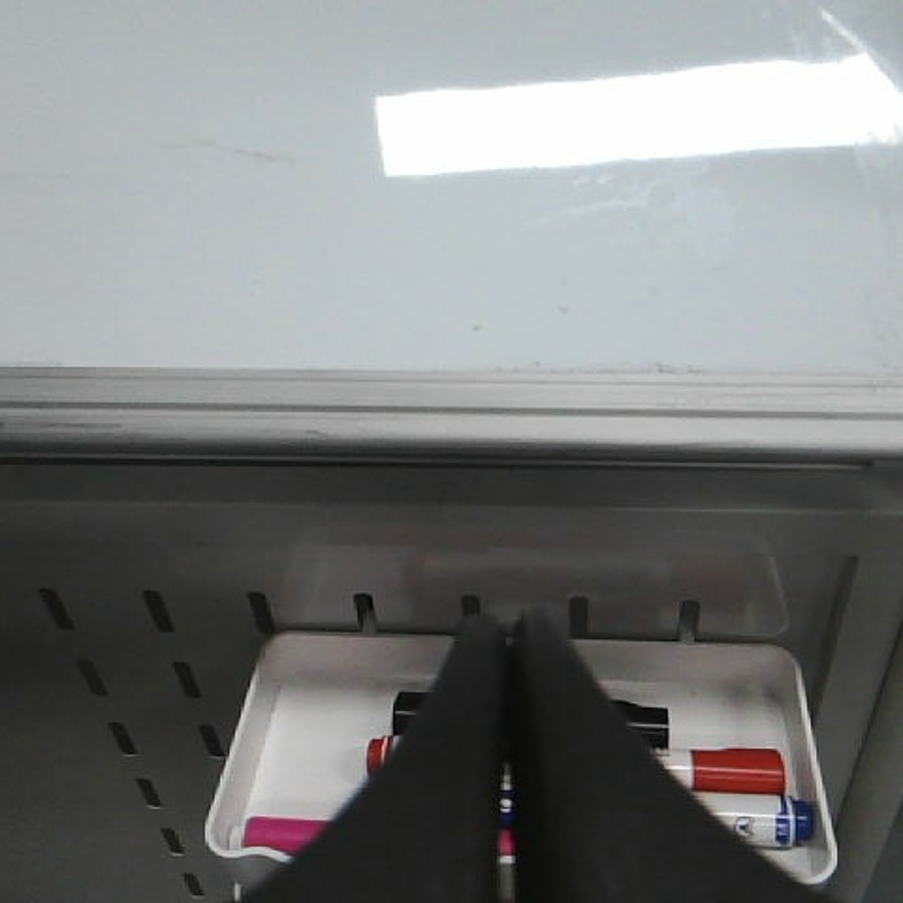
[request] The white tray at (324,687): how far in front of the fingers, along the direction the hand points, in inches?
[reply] 7.7 in
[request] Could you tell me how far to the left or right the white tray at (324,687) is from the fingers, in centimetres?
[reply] Left: 6.9 cm
